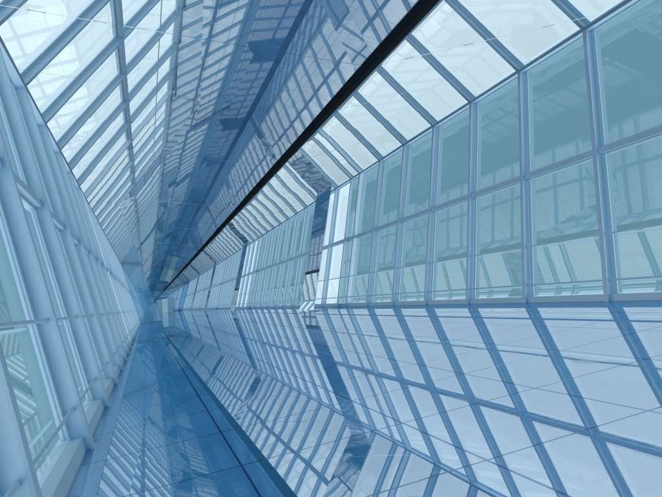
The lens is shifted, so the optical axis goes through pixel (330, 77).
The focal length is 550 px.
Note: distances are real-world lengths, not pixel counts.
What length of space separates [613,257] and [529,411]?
5.98 m

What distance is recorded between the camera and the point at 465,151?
136ft

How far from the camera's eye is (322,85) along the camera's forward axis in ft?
27.0

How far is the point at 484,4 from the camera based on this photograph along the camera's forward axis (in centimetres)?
669

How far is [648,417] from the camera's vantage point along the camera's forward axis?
111 inches

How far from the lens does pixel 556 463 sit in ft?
7.90

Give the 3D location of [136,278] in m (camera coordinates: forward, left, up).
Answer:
(17.48, 6.20, -6.41)

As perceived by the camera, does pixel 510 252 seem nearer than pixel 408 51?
No

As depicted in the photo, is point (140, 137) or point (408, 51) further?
point (140, 137)

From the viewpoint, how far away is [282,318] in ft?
58.2

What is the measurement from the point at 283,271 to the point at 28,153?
46.6 m

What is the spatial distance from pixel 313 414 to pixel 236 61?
458 cm

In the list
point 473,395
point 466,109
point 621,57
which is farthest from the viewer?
point 621,57

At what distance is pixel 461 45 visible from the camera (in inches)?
321

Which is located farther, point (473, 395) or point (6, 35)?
point (6, 35)

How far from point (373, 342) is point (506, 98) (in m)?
40.3

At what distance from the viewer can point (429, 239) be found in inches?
551

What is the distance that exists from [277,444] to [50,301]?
7.03 ft

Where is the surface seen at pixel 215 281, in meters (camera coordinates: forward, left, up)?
(53.49, 11.28, -19.92)

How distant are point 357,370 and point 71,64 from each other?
5561 millimetres

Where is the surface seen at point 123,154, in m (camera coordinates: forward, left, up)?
(12.26, 4.64, -1.71)

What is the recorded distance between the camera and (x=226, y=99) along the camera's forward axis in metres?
8.87

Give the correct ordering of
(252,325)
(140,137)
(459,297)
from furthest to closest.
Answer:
(459,297), (252,325), (140,137)
